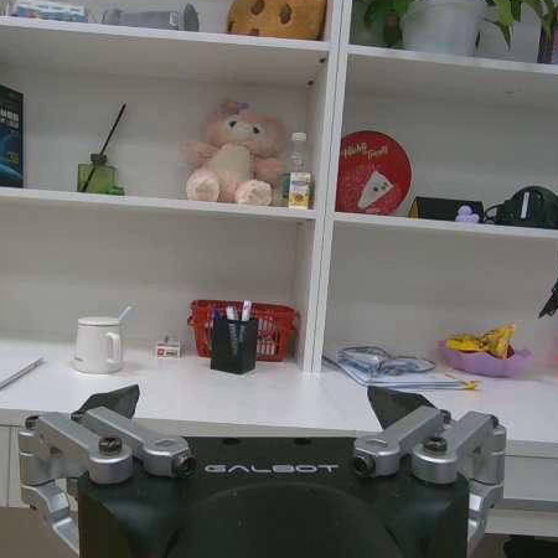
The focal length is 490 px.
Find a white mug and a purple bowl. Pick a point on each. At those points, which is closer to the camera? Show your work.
White mug: pixel (97, 351), depth ≈ 90.5 cm
Purple bowl: pixel (480, 363), depth ≈ 110.7 cm
Comparison: 90.5 < 110.7
Answer: white mug
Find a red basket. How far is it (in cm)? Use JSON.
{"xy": [277, 318], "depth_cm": 110.0}
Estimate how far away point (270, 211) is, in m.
1.018
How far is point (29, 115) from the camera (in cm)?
122.0
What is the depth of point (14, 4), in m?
1.031
